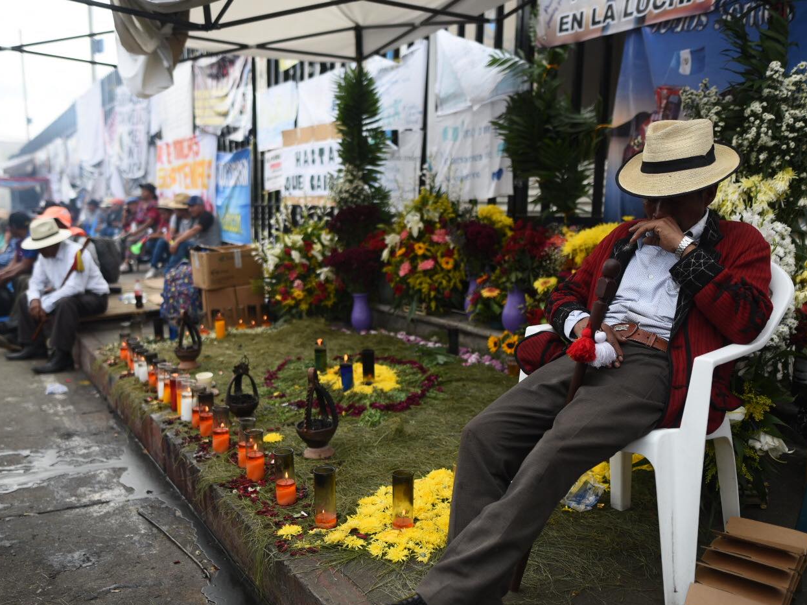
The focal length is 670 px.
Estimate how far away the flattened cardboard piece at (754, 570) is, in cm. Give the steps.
Endpoints: (703, 555), (797, 584)
Actual span ≈ 31.7 cm
Span in pixels = √((797 − 703)² + (584 − 555)²) = 98 px
Depth = focal length × actual span ÷ span in pixels = 670 × 31.7 ÷ 98 = 216.7 cm
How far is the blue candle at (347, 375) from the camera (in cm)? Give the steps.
Endpoints: (345, 354), (347, 391)
Actual span ≈ 26.3 cm
Span in pixels = √((347 − 345)² + (391 − 354)²) = 37 px
Depth = focal length × actual span ÷ span in pixels = 670 × 26.3 ÷ 37 = 476.2 cm
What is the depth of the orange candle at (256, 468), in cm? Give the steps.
Endpoints: (255, 450), (256, 481)
Actual span ≈ 15.5 cm
Span in pixels = √((256 − 255)² + (481 − 450)²) = 31 px
Depth = focal length × actual span ÷ span in pixels = 670 × 15.5 ÷ 31 = 335.0 cm
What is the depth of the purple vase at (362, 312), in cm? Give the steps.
Endpoints: (361, 293), (361, 331)
Actual span ≈ 38.3 cm
Span in pixels = 331 − 293 = 38 px
Depth = focal length × actual span ÷ span in pixels = 670 × 38.3 ÷ 38 = 675.3 cm
